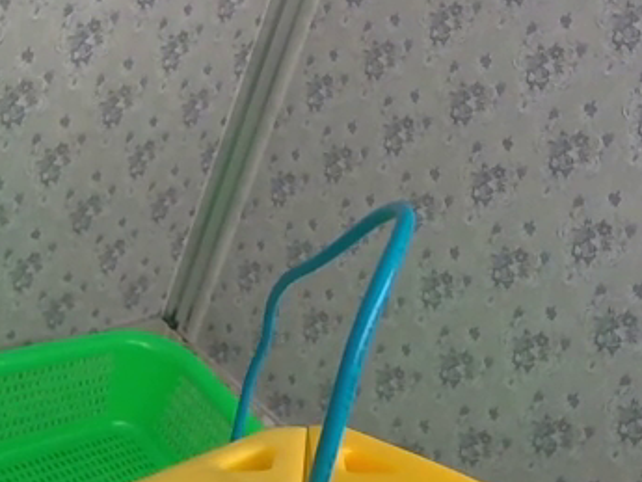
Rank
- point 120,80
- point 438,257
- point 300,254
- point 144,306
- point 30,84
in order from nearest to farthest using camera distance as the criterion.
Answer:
point 30,84 → point 120,80 → point 438,257 → point 300,254 → point 144,306

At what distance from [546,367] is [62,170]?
529mm

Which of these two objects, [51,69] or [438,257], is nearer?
[51,69]

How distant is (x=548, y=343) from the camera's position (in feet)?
2.442

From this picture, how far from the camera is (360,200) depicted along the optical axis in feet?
2.781

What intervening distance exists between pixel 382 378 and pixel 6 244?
44.0 cm

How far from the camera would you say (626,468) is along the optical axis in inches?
28.17

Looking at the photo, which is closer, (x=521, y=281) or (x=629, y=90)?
(x=629, y=90)

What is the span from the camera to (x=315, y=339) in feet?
2.983

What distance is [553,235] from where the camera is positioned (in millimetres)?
726

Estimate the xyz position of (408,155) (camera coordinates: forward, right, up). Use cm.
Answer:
(80.5, 9.6, 9.5)

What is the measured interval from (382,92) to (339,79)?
59mm

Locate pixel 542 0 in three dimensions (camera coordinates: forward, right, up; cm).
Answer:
(69.9, 21.4, 23.2)

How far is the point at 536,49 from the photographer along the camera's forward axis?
70.9 centimetres

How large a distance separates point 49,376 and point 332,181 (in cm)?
38.0

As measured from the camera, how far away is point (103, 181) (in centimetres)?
78.7

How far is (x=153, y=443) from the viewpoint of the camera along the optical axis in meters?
0.750
